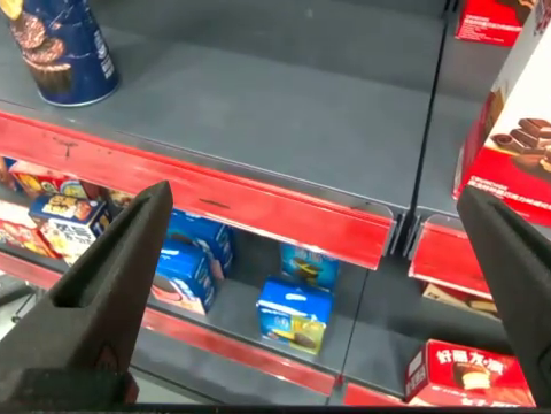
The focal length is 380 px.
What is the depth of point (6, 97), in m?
0.320
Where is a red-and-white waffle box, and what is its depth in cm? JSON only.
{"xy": [457, 375], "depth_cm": 47.2}
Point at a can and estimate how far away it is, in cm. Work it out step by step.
Location: (54, 28)
Endpoints: (25, 60), (98, 26)
Size in pixels = √((98 - 25)² + (60 - 26)²) = 81 px
True size ≈ 6.0 cm
Distance from the camera = focal length × true size / size in pixels = 380 × 6.0 / 81 = 28.1 cm
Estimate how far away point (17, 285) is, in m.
1.153
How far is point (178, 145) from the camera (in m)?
0.291
